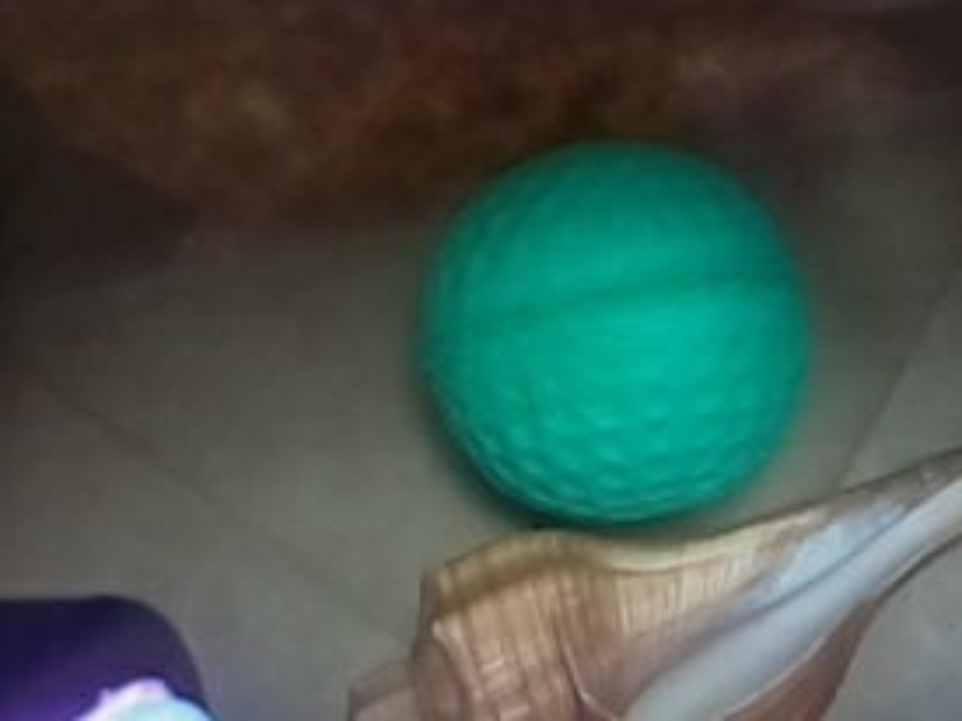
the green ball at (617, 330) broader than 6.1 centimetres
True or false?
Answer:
false
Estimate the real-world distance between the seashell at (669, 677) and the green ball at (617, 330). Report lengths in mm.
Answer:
32
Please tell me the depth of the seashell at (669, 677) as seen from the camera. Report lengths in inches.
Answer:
4.1
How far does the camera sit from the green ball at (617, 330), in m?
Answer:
0.108
